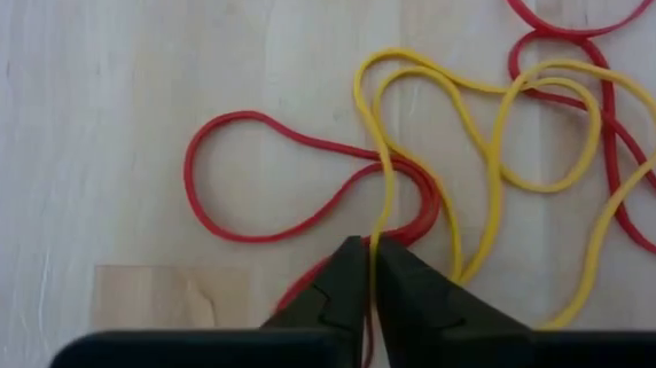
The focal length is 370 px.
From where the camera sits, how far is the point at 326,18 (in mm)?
108

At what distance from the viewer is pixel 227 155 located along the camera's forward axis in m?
0.102

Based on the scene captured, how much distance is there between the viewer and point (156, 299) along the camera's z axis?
3.75 inches

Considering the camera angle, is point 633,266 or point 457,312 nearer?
point 457,312

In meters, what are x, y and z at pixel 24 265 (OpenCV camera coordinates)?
(-0.077, 0.021, 0.095)

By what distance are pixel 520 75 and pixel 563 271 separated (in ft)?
0.191

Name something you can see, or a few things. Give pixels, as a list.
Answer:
- yellow rubber band (389, 194)

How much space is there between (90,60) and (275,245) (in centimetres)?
7.2

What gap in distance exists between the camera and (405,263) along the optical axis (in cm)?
8.5

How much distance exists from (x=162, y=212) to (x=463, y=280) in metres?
0.084

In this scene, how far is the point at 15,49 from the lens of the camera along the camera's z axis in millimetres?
102

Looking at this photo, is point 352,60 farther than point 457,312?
Yes

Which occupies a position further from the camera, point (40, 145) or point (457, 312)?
point (40, 145)

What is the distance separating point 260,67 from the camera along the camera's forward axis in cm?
10.5

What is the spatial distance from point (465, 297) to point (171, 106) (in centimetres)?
8.8

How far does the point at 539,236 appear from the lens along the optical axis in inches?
4.12

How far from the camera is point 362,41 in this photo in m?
0.108

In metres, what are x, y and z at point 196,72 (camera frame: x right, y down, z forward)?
(-0.036, -0.031, 0.104)
